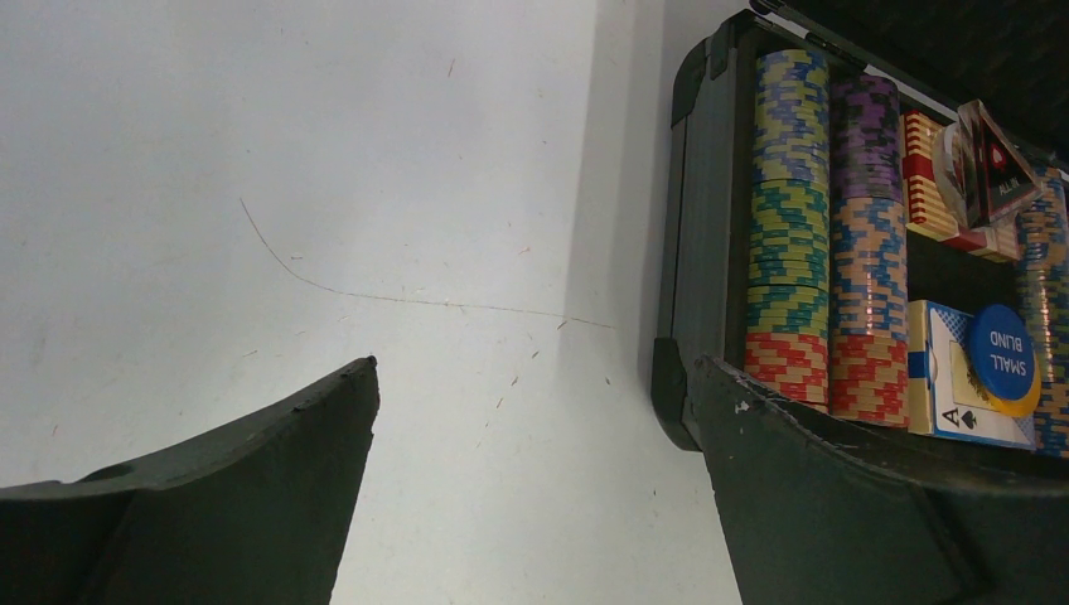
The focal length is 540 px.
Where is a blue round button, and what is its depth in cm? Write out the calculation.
Position in the image: (1000, 343)
Opposite edges: (983, 310), (1020, 398)
Size in the image = √((1020 − 983)² + (398 − 310)²) = 95 px
Actual size ≈ 4.9 cm
Depth = focal length × actual size / size in the image = 540 × 4.9 / 95 = 27.9 cm
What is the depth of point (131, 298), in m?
0.182
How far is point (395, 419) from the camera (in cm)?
21.2
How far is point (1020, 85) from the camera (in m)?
0.290
